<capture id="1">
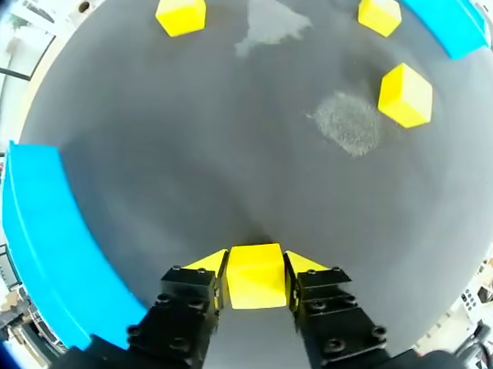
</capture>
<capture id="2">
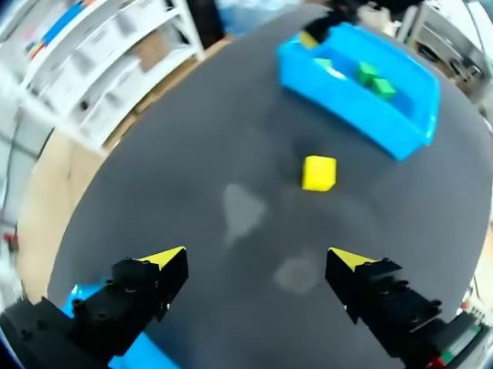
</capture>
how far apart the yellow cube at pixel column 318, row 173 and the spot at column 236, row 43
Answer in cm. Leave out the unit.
33.2
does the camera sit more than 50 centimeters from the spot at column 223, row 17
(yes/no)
Yes
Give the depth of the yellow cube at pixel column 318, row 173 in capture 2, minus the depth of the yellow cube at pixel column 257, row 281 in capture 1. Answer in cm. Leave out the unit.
10.5
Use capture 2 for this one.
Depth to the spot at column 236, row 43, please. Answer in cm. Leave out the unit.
32.9
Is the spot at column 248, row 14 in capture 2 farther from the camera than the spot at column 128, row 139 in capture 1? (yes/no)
Yes
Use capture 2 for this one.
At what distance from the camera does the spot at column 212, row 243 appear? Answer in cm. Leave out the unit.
22.3
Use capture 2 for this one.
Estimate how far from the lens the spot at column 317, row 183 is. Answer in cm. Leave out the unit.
19.8
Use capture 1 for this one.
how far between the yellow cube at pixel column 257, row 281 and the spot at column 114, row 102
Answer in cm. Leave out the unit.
17.1
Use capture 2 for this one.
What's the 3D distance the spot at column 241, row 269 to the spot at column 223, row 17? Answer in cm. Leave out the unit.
187.3
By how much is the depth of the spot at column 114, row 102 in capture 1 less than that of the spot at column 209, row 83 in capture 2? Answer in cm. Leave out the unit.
17.5
